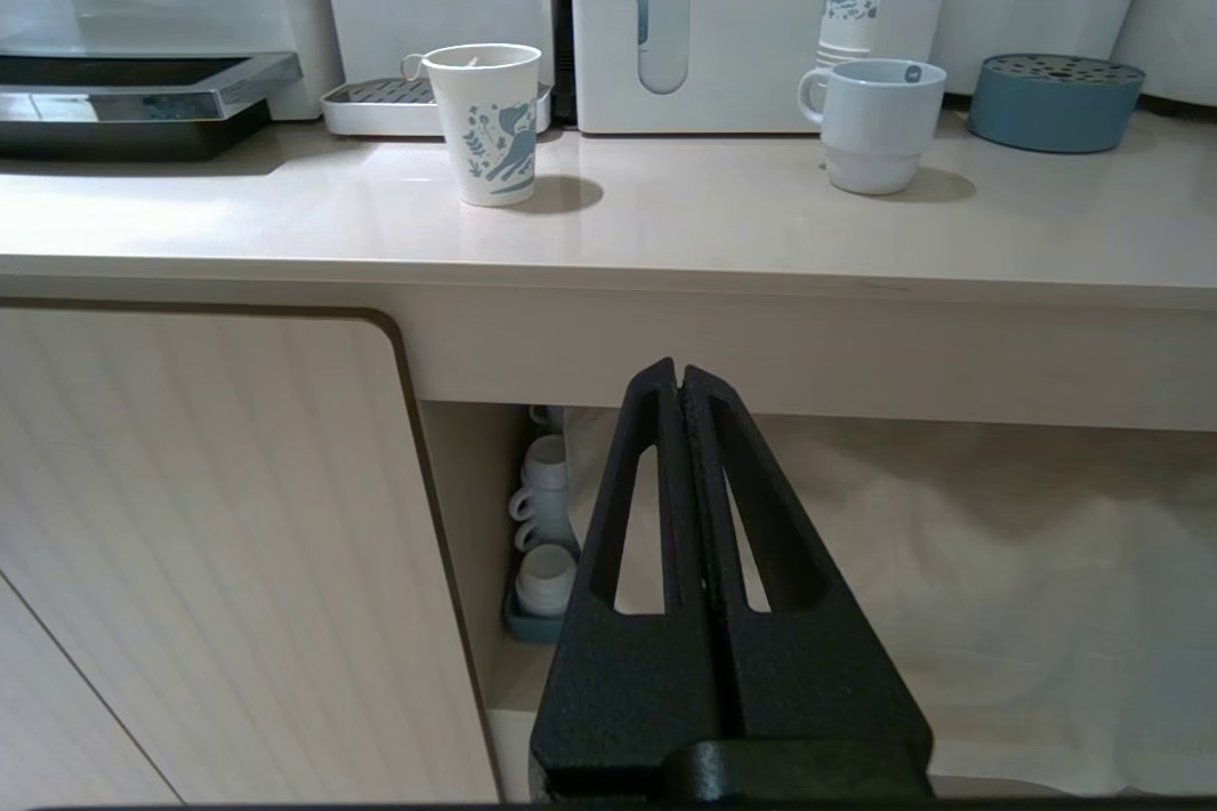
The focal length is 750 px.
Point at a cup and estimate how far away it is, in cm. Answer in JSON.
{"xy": [875, 118], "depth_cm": 48.4}
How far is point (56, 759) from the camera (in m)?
0.88
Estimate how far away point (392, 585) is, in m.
0.61
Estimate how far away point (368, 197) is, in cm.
53.0
